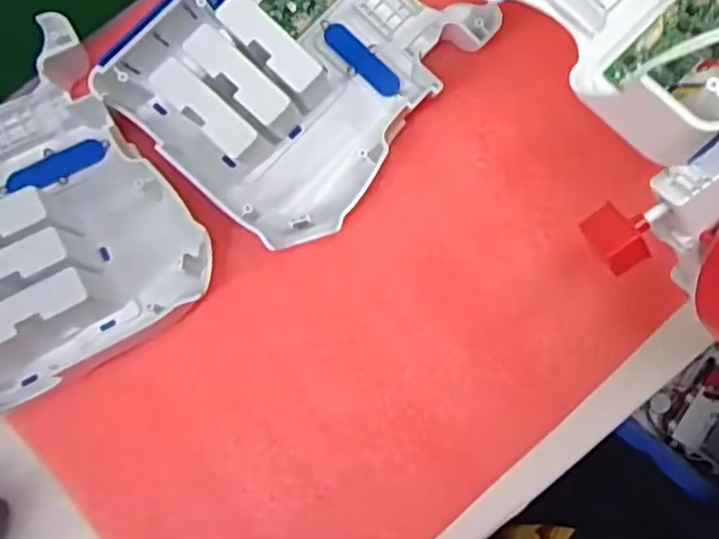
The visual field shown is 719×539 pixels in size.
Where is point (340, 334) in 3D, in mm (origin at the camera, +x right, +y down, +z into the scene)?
(-8, 37, 405)

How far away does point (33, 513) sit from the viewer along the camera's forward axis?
1.459ft

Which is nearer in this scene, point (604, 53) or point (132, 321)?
point (604, 53)

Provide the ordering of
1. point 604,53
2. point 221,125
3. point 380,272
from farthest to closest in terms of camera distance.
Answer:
1. point 380,272
2. point 221,125
3. point 604,53

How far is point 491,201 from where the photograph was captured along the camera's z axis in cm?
38.7

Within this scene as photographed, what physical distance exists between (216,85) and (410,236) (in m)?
0.131

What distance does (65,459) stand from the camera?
1.421 ft

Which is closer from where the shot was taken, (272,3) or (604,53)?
(604,53)

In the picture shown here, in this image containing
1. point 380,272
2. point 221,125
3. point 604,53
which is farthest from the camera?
point 380,272

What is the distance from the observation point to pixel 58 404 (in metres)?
0.428

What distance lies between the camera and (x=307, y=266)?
16.10 inches

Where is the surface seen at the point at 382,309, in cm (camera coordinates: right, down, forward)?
(1.6, 2.3, 39.8)

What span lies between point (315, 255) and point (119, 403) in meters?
0.139

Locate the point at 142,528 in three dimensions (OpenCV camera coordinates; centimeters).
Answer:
(-11.9, 14.6, 42.2)

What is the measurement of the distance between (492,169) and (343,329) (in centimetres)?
12.8

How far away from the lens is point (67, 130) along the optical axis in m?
0.432

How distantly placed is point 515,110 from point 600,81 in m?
0.130

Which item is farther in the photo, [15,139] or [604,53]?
[15,139]

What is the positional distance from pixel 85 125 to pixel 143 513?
0.229m

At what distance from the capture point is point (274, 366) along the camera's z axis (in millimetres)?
414

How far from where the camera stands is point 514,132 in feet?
1.264

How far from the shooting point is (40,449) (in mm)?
434
